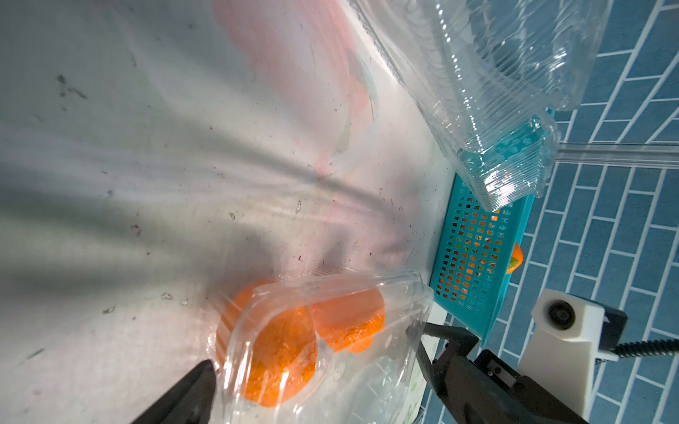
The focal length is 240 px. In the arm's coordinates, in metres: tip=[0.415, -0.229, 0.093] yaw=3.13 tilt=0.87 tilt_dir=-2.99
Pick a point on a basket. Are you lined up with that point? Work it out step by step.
Basket: pixel (479, 234)
Going straight down, the gripper lands at: (236, 285)
Gap right in the image ≈ 0.360 m
Gap up in the image ≈ -0.064 m (measured parallel to the ground, though from here the point appears above the landing spot)
Image right, in the arm's axes = (cos(yaw), sin(yaw)) = (cos(3.13), sin(3.13)) = (-1.000, 0.012)
Image up, in the arm's axes = (-sin(yaw), cos(yaw)) = (-0.012, -1.000)
Move = gap right · image right + gap up · image up = 0.360 · (-1.000, 0.012) + (-0.064) · (-0.012, -1.000) = (-0.359, 0.068) m
Target = tip + move = (0.415, -0.229) + (-0.359, 0.068) = (0.056, -0.161) m
Distance to move = √((-0.359)² + 0.068²) = 0.365 m
Lined up (within 0.02 m)? 0.365 ≥ 0.02, so no
